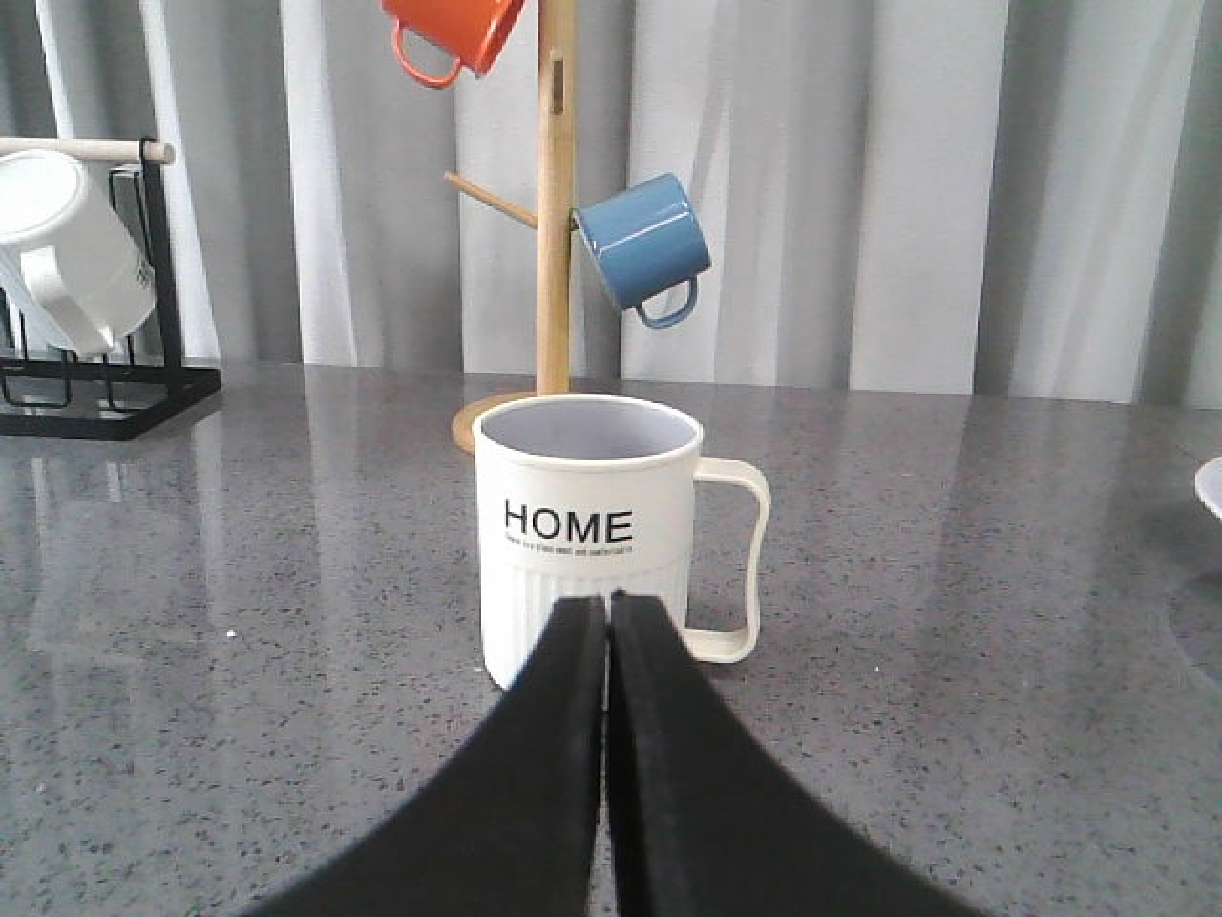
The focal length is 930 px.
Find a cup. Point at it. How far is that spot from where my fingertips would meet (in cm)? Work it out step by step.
Where the fingertips would meet: at (623, 693), depth ~ 11.7 cm
Cup: at (642, 237), depth ~ 56.1 cm
Forward = object depth - fingertip depth = 56.1 - 11.7 = 44.4 cm
Right of the fingertips ~ 1.4 cm
Down from the fingertips ~ -15.2 cm
Distance = sqrt(forward**2 + right**2 + down**2) = sqrt(44.4**2 + 1.4**2 + (-15.2)**2) = 47.0 cm
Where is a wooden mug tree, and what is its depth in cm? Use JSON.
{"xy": [562, 48], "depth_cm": 53.9}
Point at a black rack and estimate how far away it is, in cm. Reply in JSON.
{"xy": [69, 396], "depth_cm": 62.2}
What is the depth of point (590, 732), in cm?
8.4
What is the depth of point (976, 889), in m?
0.266
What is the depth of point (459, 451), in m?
0.591
